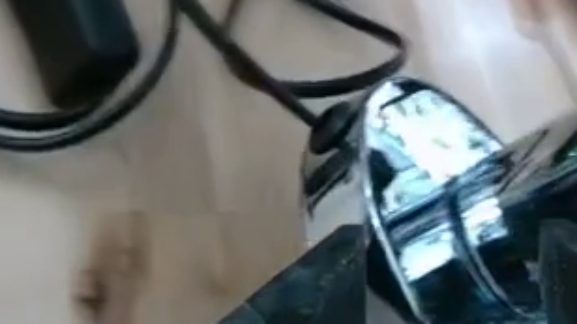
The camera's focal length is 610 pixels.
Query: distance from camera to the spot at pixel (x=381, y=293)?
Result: 4.9 inches
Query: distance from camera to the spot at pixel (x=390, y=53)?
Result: 9.7 inches
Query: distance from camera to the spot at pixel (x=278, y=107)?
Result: 8.0 inches
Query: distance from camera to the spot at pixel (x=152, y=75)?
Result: 7.3 inches
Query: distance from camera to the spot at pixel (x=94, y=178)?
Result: 6.5 inches
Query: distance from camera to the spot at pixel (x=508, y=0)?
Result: 12.7 inches
